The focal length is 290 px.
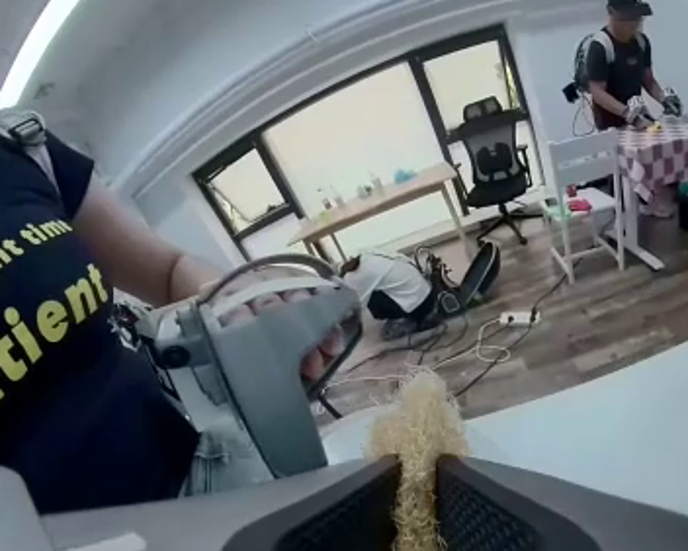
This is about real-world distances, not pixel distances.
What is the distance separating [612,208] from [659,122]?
70.5 cm

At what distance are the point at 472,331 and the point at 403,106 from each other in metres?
2.283

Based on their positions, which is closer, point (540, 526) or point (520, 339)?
point (540, 526)

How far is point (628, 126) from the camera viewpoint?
1.192 m

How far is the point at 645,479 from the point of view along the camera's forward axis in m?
0.164

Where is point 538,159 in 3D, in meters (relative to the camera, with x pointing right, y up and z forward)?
(1.902, 1.262, 2.503)

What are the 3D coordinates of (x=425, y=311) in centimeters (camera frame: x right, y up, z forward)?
(51.4, -22.9, 182.6)

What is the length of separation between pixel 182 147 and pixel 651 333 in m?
4.022

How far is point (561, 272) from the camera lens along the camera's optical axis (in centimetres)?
160.0

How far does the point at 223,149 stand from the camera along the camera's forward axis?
10.464ft

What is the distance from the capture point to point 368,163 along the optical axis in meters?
3.022

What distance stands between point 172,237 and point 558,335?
159.10 inches

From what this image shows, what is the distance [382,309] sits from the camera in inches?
75.12

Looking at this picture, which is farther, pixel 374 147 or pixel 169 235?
pixel 169 235

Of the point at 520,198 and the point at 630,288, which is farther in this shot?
the point at 520,198

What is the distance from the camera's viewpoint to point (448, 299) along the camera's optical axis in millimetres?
1778

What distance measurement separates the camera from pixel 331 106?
111.96 inches
